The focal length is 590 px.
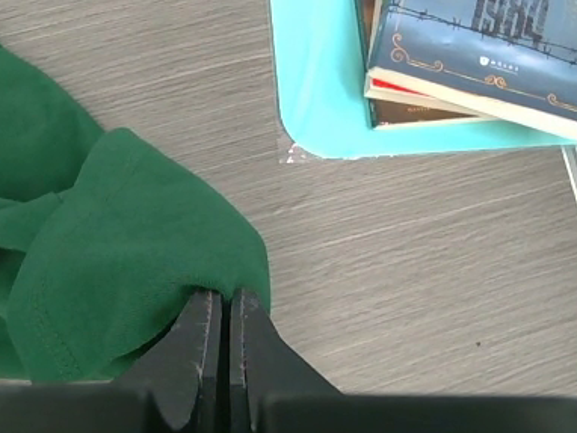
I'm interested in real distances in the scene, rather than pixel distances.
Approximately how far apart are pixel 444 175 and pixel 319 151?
88 mm

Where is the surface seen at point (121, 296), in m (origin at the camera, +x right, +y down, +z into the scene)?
(-0.044, 0.021, 0.153)

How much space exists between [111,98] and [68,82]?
29 millimetres

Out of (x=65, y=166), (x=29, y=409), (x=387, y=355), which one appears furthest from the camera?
(x=387, y=355)

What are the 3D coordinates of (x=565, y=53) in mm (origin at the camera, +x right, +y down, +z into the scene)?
(167, -99, 374)

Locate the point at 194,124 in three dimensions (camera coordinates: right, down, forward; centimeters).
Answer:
(-6.2, -6.0, 38.5)

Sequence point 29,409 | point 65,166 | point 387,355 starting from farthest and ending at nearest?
point 387,355 → point 65,166 → point 29,409

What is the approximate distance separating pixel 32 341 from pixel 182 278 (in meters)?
0.06

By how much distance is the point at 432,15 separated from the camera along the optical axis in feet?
1.20

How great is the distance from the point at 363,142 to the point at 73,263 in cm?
27.2

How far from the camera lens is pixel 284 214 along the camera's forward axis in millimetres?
389

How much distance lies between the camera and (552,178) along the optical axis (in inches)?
16.70

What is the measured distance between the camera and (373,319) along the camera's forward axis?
1.286 ft

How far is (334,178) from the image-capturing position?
1.304ft

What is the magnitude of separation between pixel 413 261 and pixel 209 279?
282mm

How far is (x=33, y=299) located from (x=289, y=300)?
0.757 feet

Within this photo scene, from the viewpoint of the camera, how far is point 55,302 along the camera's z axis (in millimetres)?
164

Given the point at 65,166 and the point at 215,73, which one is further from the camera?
the point at 215,73

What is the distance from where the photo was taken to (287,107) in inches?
15.61

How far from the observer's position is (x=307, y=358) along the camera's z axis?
9.8 cm

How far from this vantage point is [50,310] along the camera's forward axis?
166mm

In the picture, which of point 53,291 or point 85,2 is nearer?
point 53,291
